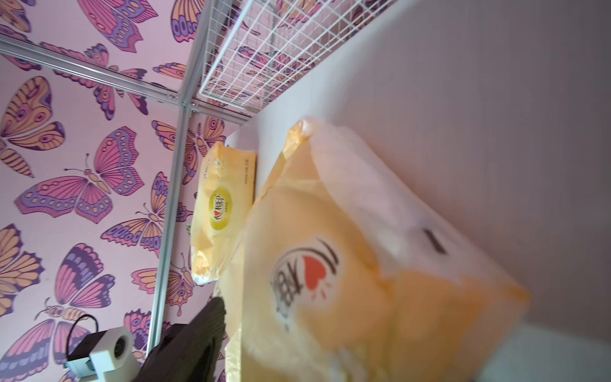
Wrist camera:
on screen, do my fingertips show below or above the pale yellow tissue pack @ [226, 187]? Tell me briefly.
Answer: In the picture, the fingertips are below the pale yellow tissue pack @ [226, 187].
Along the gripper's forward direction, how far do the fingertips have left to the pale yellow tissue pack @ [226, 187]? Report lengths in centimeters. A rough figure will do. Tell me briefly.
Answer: 13cm more.
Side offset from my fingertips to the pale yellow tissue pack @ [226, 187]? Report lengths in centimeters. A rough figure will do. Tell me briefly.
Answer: Looks like 7cm left.
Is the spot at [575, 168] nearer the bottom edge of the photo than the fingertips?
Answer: No.
